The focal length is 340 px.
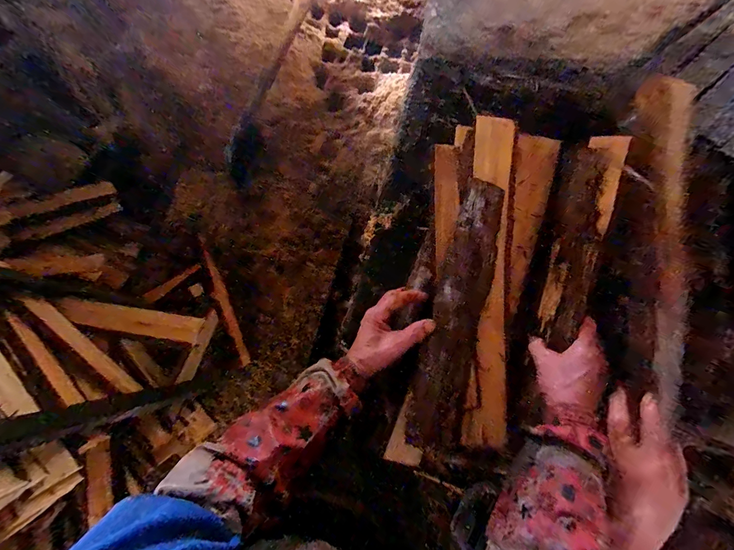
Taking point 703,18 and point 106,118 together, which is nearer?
point 703,18

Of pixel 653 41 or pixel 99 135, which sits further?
pixel 99 135

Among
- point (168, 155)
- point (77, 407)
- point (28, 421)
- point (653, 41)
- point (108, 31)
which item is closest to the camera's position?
point (653, 41)

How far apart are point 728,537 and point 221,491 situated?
1.430 metres

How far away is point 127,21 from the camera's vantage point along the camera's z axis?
109.2 centimetres

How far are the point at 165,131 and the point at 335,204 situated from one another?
723 mm

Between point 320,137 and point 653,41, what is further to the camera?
point 320,137

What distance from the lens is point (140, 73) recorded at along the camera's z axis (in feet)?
3.968

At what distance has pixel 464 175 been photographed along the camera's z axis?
1.685 ft

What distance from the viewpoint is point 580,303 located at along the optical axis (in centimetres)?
47.6

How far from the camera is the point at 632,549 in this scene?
0.354m

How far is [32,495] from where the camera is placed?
0.545m

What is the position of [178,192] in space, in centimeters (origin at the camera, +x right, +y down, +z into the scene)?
(-78.4, -34.2, 140.4)

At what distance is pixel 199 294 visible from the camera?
146.0 cm

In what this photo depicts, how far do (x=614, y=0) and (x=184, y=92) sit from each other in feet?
4.562

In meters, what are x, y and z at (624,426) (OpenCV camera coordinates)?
(0.287, 0.168, 0.376)

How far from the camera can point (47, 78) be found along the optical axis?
979mm

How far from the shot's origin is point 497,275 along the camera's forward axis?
1.596ft

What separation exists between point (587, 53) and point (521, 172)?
211 millimetres

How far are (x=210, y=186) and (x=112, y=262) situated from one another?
48.8cm

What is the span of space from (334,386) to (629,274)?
15.74 inches

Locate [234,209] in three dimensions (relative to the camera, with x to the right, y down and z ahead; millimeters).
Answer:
(-560, -279, 1432)

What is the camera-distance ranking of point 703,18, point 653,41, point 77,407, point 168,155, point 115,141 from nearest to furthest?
point 703,18 → point 653,41 → point 77,407 → point 115,141 → point 168,155
